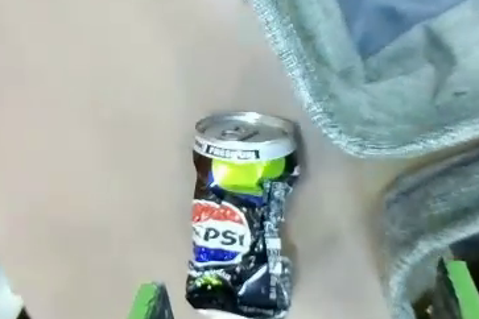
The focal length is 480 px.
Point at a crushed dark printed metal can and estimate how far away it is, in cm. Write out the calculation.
Pixel: (243, 216)
Edges: (192, 217), (284, 221)
Size in pixels = sqrt((284 - 192)**2 + (221 - 217)**2) = 92 px
Physical size ~ 5.2 cm
Distance from the camera = focal length * physical size / size in pixels = 480 * 5.2 / 92 = 27.1 cm
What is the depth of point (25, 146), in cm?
34.6
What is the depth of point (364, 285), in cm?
29.4
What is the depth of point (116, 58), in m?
0.298
